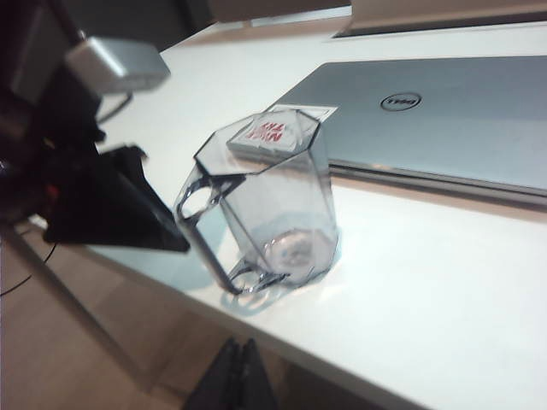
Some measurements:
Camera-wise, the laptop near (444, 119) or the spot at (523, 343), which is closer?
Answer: The spot at (523, 343)
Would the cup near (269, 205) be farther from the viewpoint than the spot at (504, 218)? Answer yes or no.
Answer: No
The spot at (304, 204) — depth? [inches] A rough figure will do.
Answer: 9 inches
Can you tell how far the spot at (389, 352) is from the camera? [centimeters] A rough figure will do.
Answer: 21 centimeters
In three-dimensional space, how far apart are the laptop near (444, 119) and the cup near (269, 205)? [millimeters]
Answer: 216 millimeters
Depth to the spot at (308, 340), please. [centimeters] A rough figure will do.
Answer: 23 centimeters
